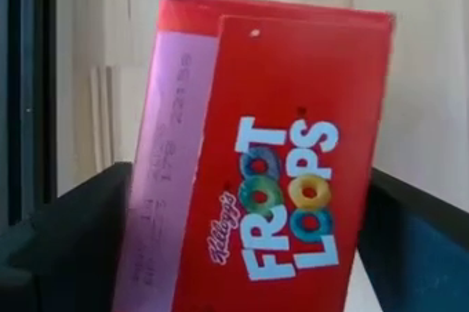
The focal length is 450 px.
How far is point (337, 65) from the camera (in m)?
0.08
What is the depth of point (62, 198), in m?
0.08
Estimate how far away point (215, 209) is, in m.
0.08
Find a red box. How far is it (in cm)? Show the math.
Pixel: (268, 76)
Endpoints: (136, 163), (365, 199)
Size in pixels = sqrt((365 - 136)^2 + (199 - 163)^2) = 232 px
Actual size: about 4.2 cm
Distance from the camera = focal length * actual size / size in pixels = 450 * 4.2 / 232 = 8.1 cm
